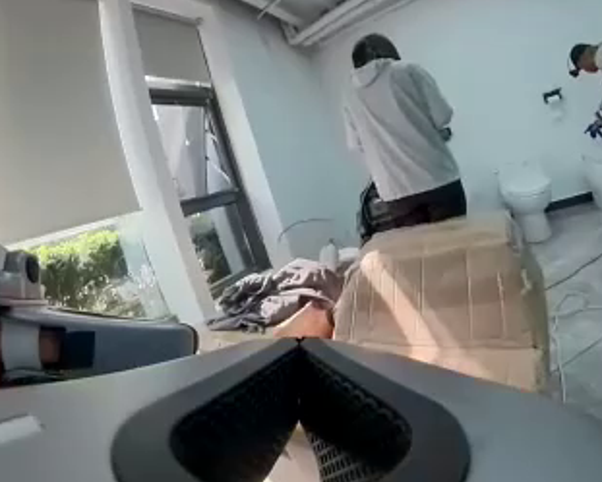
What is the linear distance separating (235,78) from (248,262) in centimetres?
143.5

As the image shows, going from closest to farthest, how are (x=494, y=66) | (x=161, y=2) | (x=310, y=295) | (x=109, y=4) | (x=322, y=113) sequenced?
(x=310, y=295) < (x=109, y=4) < (x=161, y=2) < (x=494, y=66) < (x=322, y=113)

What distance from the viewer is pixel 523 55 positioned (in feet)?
6.352

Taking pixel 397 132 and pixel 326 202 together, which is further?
pixel 326 202

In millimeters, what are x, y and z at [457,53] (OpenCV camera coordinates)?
(1505, -1752, 2239)

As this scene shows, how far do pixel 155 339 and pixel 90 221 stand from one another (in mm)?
1465

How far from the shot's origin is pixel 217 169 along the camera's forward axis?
7.219ft

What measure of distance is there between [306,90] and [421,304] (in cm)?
266.0

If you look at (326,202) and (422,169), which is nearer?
(422,169)

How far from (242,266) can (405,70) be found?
185.1 centimetres

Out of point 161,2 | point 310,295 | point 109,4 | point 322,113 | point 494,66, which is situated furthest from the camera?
point 322,113

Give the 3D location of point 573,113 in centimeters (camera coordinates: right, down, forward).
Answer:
(244.4, -105.6, 187.1)

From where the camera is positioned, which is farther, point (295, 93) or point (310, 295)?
point (295, 93)

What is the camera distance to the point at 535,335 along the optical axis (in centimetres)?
56.5

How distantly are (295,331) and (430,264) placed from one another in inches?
18.87

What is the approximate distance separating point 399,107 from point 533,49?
2213mm

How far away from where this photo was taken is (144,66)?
1571mm

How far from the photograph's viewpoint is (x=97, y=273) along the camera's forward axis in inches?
56.64

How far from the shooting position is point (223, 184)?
2.211 m

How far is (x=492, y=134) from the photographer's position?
2.333 m

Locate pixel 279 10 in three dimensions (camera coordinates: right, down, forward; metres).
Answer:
(-0.218, -2.181, 2.291)

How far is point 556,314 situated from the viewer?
1.142 m

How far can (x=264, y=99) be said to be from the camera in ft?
7.212
